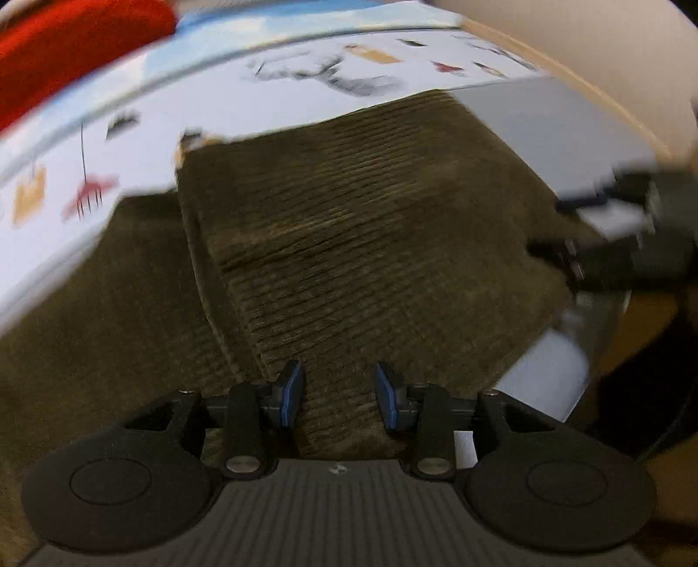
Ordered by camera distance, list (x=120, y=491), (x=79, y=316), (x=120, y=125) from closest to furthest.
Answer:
(x=120, y=491) → (x=79, y=316) → (x=120, y=125)

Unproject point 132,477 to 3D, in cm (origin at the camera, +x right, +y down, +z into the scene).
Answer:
(-4.2, 3.8, 4.8)

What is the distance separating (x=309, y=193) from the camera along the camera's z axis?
0.529 ft

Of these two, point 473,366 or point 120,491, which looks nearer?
point 120,491

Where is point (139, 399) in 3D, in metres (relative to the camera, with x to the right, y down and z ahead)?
(-0.107, 0.058, 0.143)

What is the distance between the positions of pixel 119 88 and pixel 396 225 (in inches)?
22.89

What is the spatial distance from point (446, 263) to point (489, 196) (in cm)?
9.5

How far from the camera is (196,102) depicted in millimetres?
347

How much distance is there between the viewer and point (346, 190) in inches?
6.57

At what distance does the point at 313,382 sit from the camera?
0.448 ft

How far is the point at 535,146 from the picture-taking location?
32.3 cm

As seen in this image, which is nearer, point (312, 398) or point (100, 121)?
point (312, 398)

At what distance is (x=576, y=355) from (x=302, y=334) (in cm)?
18.7

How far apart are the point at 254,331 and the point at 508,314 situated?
0.433ft

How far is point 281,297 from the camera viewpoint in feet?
0.471

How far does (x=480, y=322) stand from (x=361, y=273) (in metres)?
0.066

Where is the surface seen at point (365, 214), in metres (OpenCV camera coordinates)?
(0.013, -0.039, 0.162)

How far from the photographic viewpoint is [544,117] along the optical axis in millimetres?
386

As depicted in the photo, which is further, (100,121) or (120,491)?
(100,121)

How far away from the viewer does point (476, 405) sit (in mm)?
88

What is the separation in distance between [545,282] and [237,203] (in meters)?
0.198

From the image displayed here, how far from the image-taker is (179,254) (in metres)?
0.186

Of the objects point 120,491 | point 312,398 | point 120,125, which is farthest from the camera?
point 120,125
